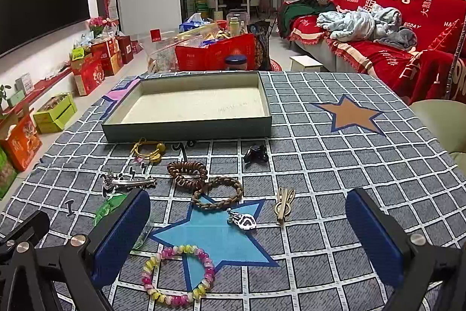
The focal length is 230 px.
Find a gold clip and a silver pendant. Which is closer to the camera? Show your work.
Gold clip: at (285, 198), depth ≈ 25.9 cm
Silver pendant: at (245, 222), depth ≈ 23.1 cm
Comparison: 23.1 < 25.9
Closer: silver pendant
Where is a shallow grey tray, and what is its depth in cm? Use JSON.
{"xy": [201, 106], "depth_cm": 45.4}
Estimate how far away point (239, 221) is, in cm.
23.1
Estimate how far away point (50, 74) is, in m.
1.628
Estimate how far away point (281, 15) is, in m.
2.740
